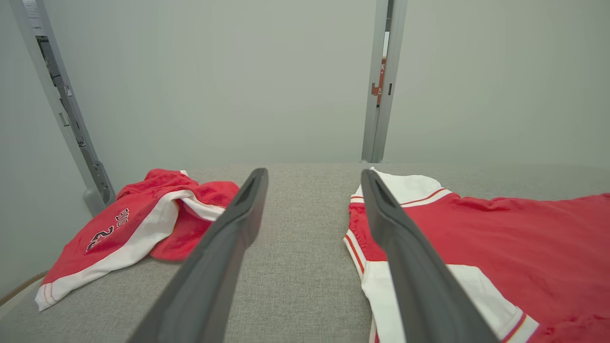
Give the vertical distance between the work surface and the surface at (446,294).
171mm

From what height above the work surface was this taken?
226mm

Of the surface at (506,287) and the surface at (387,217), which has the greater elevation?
the surface at (387,217)

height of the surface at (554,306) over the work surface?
0mm

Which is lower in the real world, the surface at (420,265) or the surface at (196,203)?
the surface at (196,203)

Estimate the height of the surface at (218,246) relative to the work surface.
173mm

